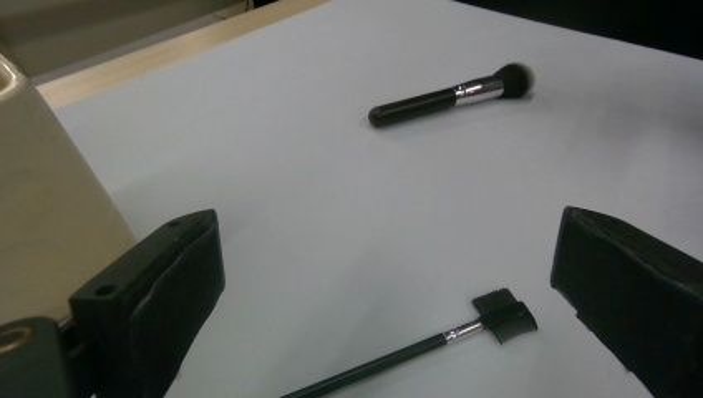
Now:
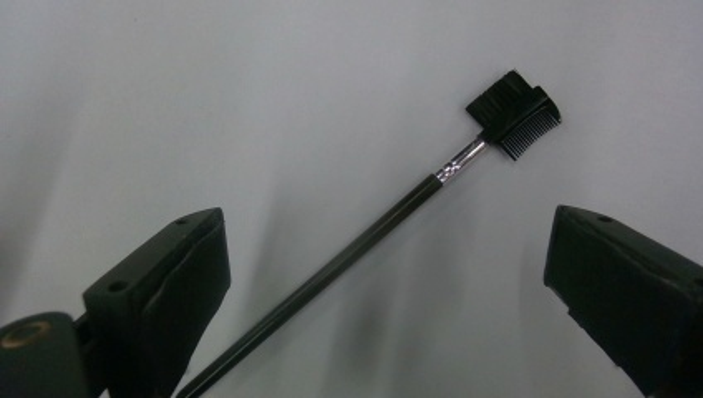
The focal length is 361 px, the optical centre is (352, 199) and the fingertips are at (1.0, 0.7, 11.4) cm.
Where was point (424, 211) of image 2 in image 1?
[428, 358]
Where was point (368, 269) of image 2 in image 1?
[375, 388]
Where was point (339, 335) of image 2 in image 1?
out of view
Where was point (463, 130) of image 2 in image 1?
[467, 312]
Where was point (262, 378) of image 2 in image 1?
out of view
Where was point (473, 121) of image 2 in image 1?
[475, 309]
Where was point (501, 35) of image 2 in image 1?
[500, 266]
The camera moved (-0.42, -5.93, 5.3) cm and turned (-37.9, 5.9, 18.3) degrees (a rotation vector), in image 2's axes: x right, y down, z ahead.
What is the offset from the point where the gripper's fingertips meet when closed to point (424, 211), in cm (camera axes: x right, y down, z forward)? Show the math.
Match in image 1: (428, 358)
Lens distortion: small
Without the rotation = (428, 358) rotated by (37.9, -5.9, -18.3) degrees = (392, 87)
Disparity in y = 87 − 211 = -124 px
Pixels from centre = 87 − 199 = -112 px
Depth = (focal length × move down − pixels from centre × move ahead) ÷ disparity = (361 × (-5.93) − (-112) × 5.3) ÷ (-124) = (-2140.73 − (-593.6)) ÷ (-124) = -1547.13 ÷ (-124) = 12.5 cm
Right of the camera = (x − centre x) × depth ÷ focal length = (424 − 352) × 12.5 ÷ 361 = 2.5 cm
Down from the camera = (y − centre y) × depth ÷ focal length = (211 − 199) × 12.5 ÷ 361 = 0.4 cm
Offset = (right, down, depth) − fingertips = (2.5, 0.4, 12.5) − (1.0, 0.7, 11.4) = (1.5, -0.3, 1.1) cm
Would the fingertips close on that exact spot? maybe
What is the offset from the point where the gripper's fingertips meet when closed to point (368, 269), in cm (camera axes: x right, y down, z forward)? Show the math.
Match in image 1: (375, 388)
Lens distortion: small
Without the rotation = (375, 388) rotated by (37.9, -5.9, -18.3) degrees = (352, 128)
Disparity in y = 128 − 269 = -141 px
Pixels from centre = 128 − 199 = -71 px
Depth = (focal length × move down − pixels from centre × move ahead) ÷ disparity = (361 × (-5.93) − (-71) × 5.3) ÷ (-141) = (-2140.73 − (-376.3)) ÷ (-141) = -1764.43 ÷ (-141) = 12.5 cm
Right of the camera = (x − centre x) × depth ÷ focal length = (368 − 352) × 12.5 ÷ 361 = 0.6 cm
Down from the camera = (y − centre y) × depth ÷ focal length = (269 − 199) × 12.5 ÷ 361 = 2.4 cm
Offset = (right, down, depth) − fingertips = (0.6, 2.4, 12.5) − (1.0, 0.7, 11.4) = (-0.4, 1.7, 1.1) cm
Would the fingertips close on that exact spot? no
